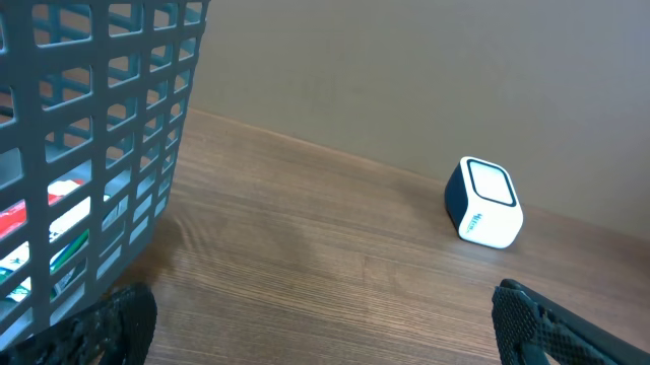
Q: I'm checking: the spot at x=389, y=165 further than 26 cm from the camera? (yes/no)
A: yes
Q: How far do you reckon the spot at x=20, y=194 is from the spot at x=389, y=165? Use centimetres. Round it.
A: roughly 57 cm
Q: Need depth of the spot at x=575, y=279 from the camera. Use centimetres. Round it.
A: roughly 48 cm
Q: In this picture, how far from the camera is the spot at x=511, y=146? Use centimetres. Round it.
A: roughly 61 cm
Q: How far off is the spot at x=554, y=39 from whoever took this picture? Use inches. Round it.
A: roughly 20 in
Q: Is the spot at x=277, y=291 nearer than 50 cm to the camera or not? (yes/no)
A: yes
